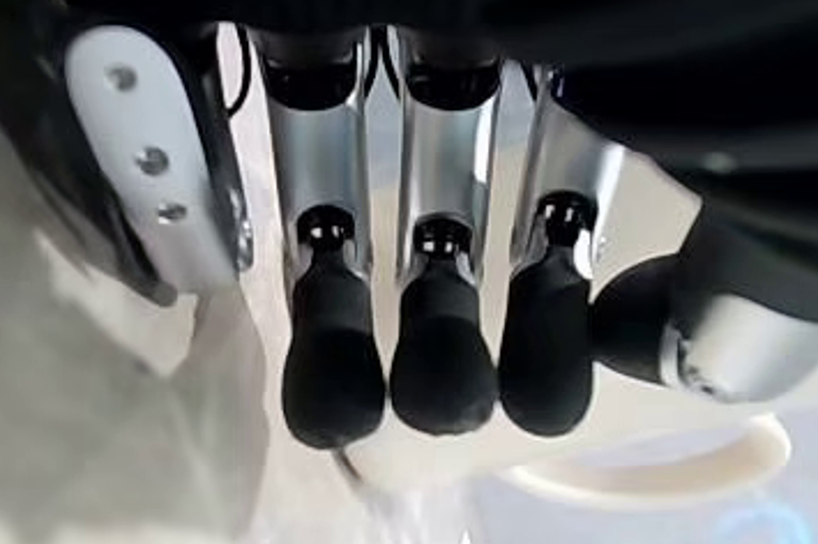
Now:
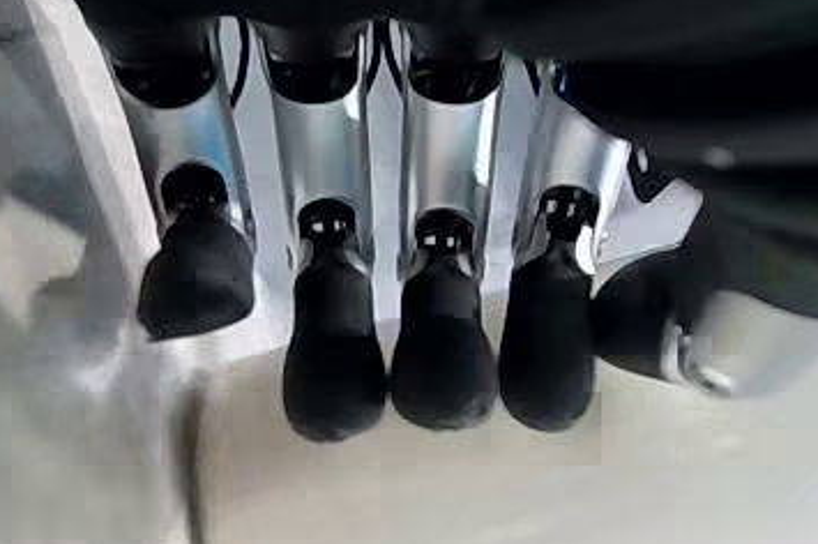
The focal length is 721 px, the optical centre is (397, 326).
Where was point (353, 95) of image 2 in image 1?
on the gripper
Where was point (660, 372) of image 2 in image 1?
on the gripper
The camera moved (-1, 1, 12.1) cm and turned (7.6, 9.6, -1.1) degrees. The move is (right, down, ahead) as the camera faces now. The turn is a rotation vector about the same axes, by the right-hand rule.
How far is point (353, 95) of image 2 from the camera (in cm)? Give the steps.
Match in image 1: it moves with the camera, so can't triangulate
Depth by eye ~ 11.6 cm
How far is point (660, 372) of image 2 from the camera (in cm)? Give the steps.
Match in image 1: it moves with the camera, so can't triangulate
Depth by eye ~ 11.3 cm
